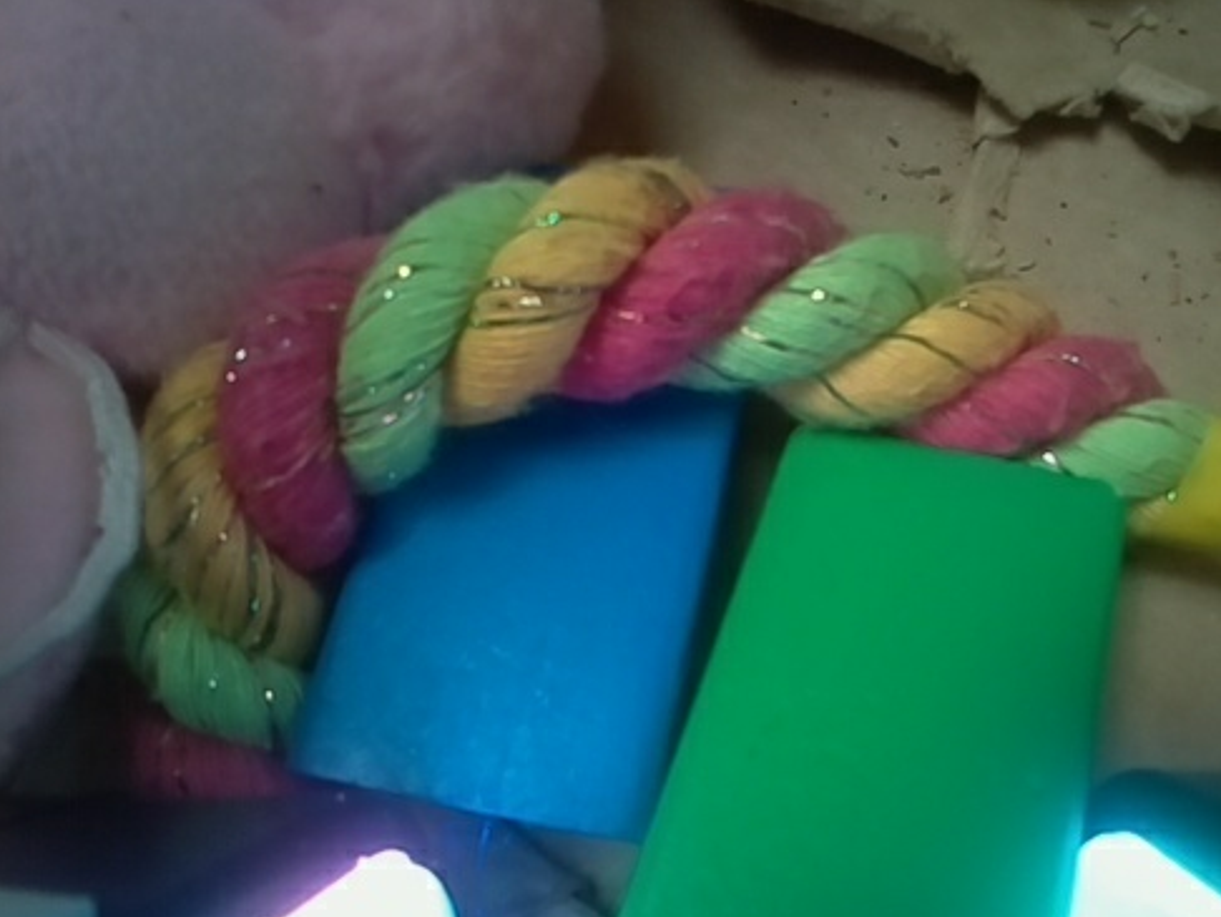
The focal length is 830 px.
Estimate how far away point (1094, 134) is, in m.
0.11
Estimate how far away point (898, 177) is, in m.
0.11
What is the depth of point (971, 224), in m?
0.11
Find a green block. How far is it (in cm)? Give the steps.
Position in the image: (878, 802)
Edge pixels: (666, 784), (1072, 866)
Span in the image = sqrt((1072 - 666)^2 + (866 - 784)^2) = 414 px
Real span ≈ 3.4 cm
Distance from the camera = focal length * real span / span in the image = 830 * 3.4 / 414 = 6.8 cm
